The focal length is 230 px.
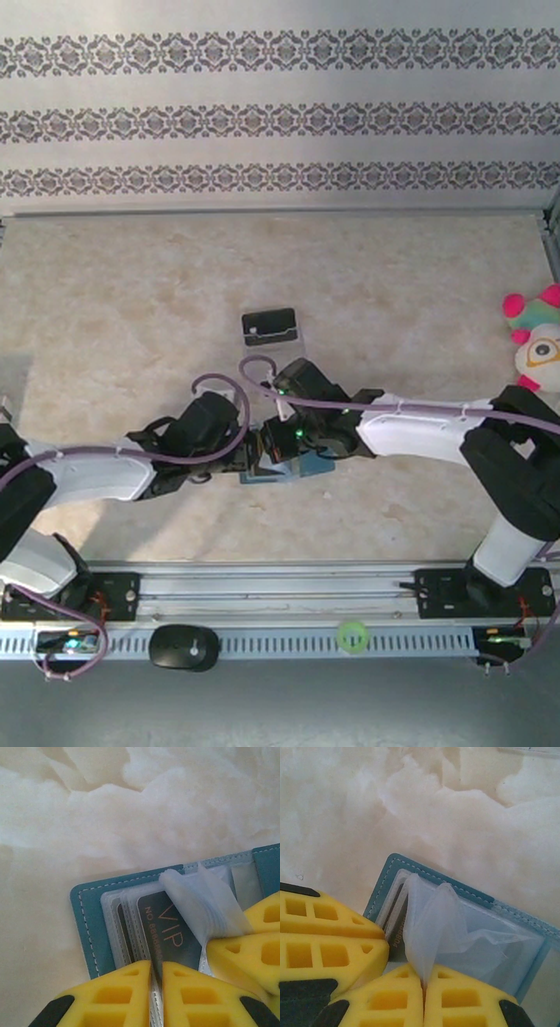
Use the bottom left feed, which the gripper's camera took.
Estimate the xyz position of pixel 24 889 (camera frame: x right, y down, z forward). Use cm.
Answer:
(-4.4, 0.1, 9.0)

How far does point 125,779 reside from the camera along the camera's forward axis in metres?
0.112

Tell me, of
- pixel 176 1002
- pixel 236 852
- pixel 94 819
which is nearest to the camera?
pixel 176 1002

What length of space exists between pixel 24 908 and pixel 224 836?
0.113m

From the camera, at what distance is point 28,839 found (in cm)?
9.2

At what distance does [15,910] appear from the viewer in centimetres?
8.8

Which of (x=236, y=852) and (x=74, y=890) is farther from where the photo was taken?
(x=236, y=852)

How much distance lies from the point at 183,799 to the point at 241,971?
0.306 feet

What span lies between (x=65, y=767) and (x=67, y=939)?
0.073 metres

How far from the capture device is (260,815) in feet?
0.497

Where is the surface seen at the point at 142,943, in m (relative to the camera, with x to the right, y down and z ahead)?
(0.001, 0.023, 0.092)

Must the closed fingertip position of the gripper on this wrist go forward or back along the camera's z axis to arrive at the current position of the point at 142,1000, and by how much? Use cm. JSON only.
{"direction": "back", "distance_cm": 3.1}

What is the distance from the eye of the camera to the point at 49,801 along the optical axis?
9.7cm

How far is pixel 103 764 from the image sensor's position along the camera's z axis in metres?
0.107

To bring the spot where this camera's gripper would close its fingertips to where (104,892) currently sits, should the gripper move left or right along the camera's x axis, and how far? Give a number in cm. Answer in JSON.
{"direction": "left", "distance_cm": 2.1}

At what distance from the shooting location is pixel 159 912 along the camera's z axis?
94 mm

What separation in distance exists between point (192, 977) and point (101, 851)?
0.211ft

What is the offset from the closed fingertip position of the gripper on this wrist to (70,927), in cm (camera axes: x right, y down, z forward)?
(-3.5, -1.8, 0.3)

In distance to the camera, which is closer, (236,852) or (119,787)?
(119,787)

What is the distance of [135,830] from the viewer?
11.2 centimetres

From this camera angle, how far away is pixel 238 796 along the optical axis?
0.144m

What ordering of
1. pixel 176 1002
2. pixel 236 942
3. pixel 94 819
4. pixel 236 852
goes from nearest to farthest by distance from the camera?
pixel 176 1002
pixel 236 942
pixel 94 819
pixel 236 852

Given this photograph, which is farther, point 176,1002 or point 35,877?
point 35,877

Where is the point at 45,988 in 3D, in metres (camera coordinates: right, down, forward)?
(-0.036, 0.039, 0.090)

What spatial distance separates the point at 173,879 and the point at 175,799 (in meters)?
0.055

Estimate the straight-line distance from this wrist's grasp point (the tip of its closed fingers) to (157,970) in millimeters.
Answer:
2
